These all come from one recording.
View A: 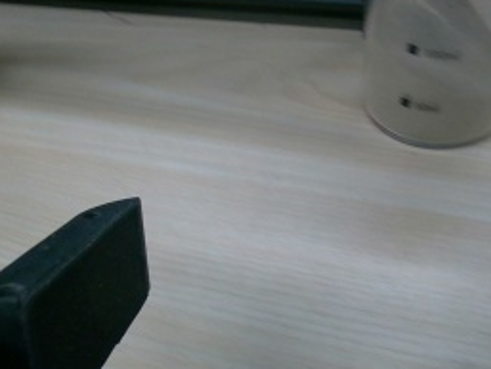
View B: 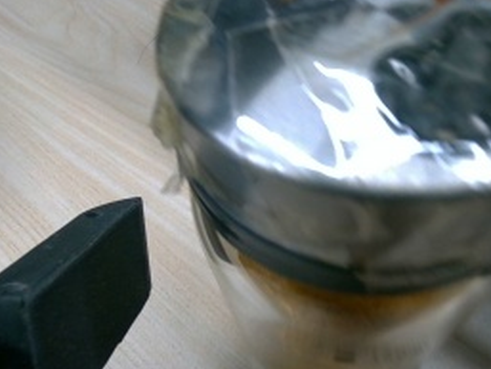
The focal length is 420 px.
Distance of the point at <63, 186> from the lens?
About 7.0 inches
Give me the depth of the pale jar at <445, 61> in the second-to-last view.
About 4.9 inches
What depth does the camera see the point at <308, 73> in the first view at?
About 7.7 inches
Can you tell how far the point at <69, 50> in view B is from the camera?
About 9.2 inches
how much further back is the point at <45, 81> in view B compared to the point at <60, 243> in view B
About 6.0 inches
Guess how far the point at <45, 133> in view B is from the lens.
About 7.8 inches
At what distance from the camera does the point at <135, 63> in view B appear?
About 8.7 inches
